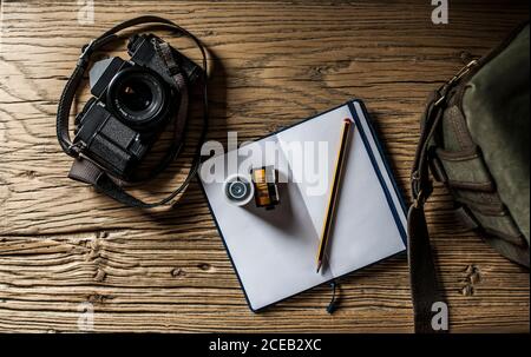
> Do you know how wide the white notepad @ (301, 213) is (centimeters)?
around 20.2 cm
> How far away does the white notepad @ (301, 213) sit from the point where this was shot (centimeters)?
around 102.9 cm
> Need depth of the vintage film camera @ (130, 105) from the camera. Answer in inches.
around 39.4 in
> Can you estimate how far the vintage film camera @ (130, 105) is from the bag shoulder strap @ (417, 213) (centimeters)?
around 31.9 cm
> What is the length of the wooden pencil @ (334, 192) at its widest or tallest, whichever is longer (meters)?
around 0.167 m
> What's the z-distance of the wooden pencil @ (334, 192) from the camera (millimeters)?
around 1025 mm
